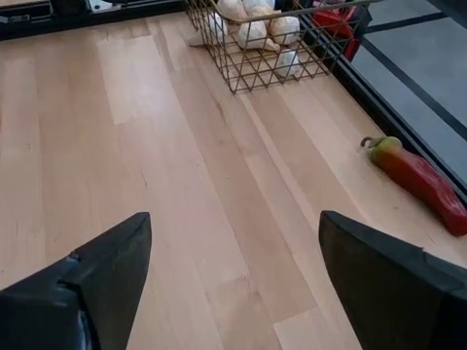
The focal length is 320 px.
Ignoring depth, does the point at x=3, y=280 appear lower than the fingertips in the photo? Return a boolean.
True
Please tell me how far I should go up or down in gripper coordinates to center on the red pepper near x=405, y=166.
Down: 5.9 cm
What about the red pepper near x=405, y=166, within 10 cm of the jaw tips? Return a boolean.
False
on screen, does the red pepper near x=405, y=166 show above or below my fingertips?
Above
